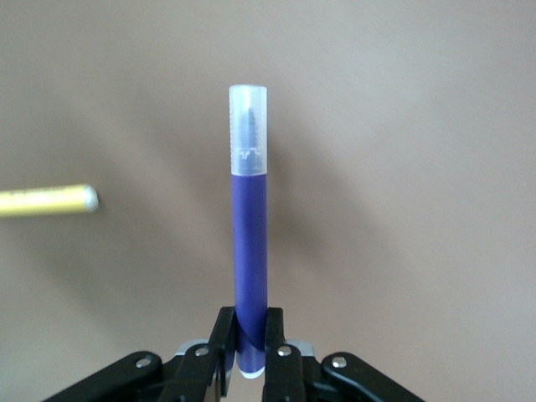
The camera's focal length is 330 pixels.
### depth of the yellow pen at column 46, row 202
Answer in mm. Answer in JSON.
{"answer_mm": 278}

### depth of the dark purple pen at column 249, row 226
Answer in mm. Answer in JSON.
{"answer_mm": 140}

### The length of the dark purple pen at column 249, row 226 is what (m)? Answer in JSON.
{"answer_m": 0.133}

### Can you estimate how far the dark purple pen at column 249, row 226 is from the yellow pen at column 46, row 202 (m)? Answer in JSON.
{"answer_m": 0.231}

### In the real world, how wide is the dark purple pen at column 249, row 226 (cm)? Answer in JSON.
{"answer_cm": 1.5}

